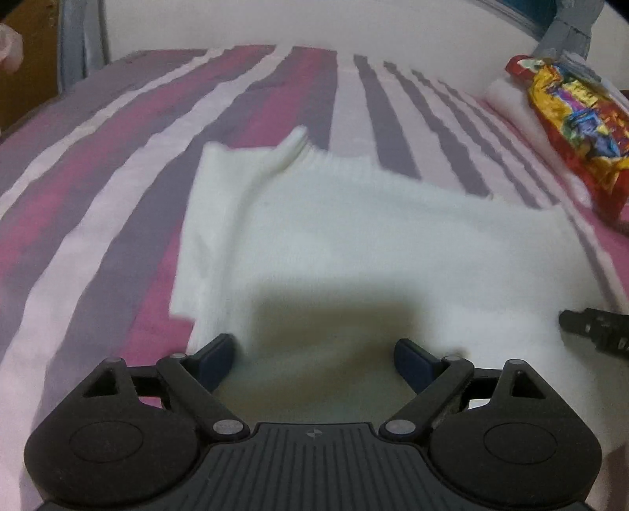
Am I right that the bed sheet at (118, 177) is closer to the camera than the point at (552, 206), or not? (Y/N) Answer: Y.
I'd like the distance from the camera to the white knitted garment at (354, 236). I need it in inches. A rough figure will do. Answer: 8 inches.
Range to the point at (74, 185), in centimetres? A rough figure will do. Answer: 21 centimetres.
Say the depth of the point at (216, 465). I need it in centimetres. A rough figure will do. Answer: 5 centimetres.
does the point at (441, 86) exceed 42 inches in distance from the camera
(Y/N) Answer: N.
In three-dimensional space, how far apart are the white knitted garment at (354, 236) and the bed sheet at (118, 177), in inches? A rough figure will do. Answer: 9 inches.
